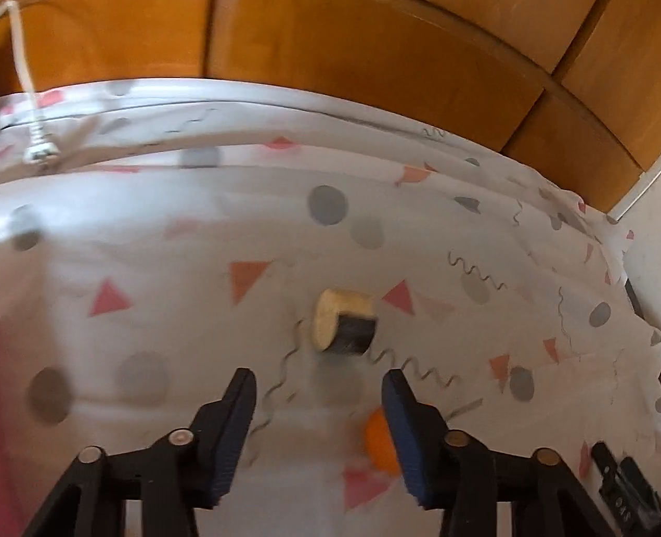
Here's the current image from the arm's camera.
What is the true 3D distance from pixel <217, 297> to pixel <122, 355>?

0.062 m

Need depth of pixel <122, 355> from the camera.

0.131 m

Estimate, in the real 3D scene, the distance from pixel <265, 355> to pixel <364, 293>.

0.077 m

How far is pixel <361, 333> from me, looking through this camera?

0.154 m

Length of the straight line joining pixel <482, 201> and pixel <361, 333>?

0.195 m

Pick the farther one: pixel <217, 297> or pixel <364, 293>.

pixel <364, 293>

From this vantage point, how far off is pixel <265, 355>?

0.159 m

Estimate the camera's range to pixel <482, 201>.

0.268 m

